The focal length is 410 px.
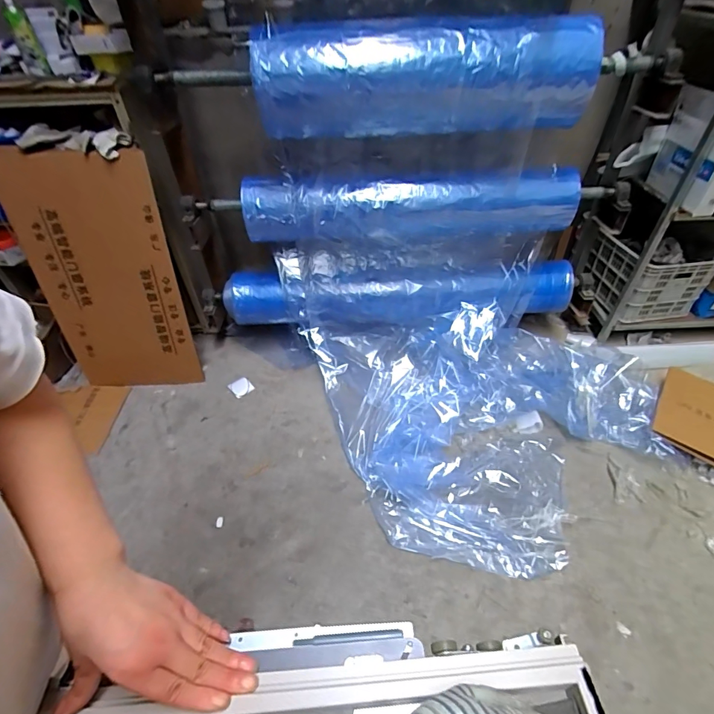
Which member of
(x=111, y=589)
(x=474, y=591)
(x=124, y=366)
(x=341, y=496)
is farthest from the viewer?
(x=124, y=366)

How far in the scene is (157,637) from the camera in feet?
1.035

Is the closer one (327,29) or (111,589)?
(111,589)

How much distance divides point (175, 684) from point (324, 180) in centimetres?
136.7

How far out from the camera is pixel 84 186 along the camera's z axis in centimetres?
142.7

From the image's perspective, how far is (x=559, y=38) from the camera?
118.3 centimetres

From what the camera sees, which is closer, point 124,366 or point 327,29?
point 327,29

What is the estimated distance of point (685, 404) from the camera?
1.519 m

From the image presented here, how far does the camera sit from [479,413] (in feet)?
5.206

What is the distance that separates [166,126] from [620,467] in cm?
193.9

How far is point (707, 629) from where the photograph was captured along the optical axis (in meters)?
1.056

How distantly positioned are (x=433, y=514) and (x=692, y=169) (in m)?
1.474

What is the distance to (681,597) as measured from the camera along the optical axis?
1.120 metres

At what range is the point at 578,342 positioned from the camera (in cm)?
183.8

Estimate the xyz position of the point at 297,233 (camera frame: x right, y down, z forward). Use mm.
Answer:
(-213, -449, 1516)

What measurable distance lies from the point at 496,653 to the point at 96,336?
1.772 meters

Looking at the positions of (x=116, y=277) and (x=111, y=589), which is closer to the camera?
(x=111, y=589)

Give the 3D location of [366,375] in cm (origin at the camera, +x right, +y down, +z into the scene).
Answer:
(4.6, 8.6, 177.1)

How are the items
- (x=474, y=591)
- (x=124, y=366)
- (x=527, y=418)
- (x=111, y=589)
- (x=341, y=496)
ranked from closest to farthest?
1. (x=111, y=589)
2. (x=474, y=591)
3. (x=341, y=496)
4. (x=527, y=418)
5. (x=124, y=366)

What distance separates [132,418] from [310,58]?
1414 mm

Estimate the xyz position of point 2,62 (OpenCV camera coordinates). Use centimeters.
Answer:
(-119.1, -98.8, 144.9)

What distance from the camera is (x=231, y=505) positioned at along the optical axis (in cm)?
137.9

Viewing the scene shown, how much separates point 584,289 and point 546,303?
0.663 feet
